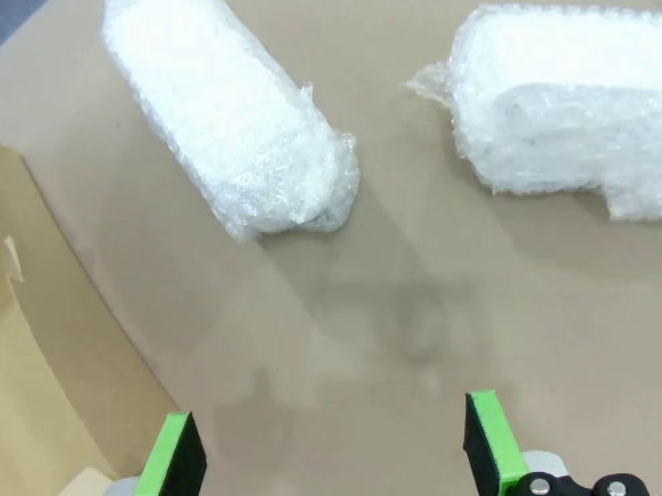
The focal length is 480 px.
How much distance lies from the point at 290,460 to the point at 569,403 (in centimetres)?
15.2

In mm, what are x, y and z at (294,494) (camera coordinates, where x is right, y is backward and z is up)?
(-20, -238, -132)

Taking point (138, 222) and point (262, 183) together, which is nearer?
point (262, 183)

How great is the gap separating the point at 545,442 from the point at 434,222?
13.1 centimetres

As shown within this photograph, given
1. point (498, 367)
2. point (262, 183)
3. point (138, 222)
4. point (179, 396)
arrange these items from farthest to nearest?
point (138, 222) → point (179, 396) → point (498, 367) → point (262, 183)

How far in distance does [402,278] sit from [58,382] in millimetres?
172

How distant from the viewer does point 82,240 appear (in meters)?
0.280

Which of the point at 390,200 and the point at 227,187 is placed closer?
the point at 227,187

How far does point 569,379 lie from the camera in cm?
22.7

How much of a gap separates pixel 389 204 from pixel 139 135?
0.161 metres

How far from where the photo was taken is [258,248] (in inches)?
10.29

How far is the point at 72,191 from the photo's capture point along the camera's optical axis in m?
0.287

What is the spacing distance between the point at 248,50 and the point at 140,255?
5.48 inches

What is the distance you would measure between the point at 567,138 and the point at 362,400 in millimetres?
160

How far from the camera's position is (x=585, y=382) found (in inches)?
8.87

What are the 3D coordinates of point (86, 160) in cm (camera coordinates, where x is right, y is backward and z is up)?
(-16.0, -28.9, 5.9)

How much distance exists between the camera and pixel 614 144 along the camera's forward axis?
180 millimetres

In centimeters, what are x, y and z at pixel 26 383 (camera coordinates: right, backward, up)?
(-20.1, -26.7, -8.6)

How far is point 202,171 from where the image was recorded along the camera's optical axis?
18.9cm

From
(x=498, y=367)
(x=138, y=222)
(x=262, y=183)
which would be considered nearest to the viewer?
(x=262, y=183)

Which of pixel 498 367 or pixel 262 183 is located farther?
pixel 498 367

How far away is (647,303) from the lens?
0.226 meters

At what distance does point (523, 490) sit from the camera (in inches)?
3.46
